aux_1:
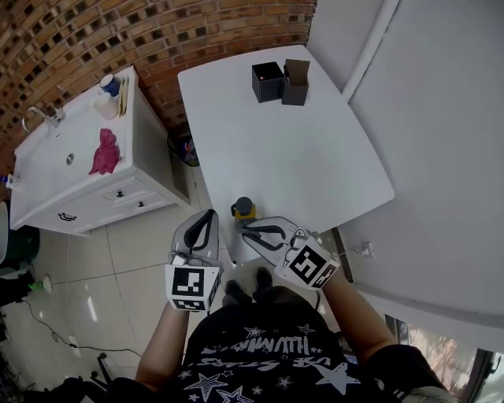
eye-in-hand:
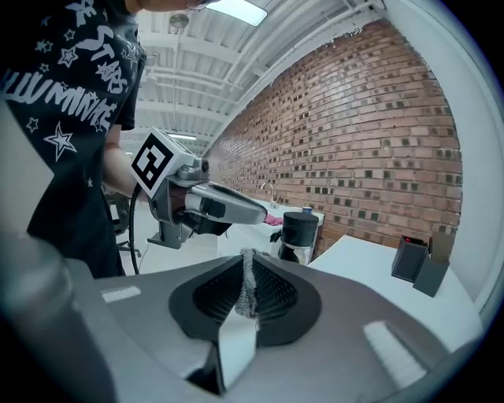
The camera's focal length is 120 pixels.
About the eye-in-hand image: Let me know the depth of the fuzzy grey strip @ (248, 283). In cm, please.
7.7
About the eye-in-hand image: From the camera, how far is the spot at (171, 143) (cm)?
10.9
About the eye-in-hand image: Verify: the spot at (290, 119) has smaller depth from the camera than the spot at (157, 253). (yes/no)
Yes.
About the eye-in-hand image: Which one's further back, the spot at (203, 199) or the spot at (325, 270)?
spot at (325, 270)
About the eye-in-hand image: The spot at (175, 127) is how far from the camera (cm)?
310.1
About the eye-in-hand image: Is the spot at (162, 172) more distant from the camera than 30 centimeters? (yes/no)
No.
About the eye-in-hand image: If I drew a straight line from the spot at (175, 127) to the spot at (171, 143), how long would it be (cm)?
437.6
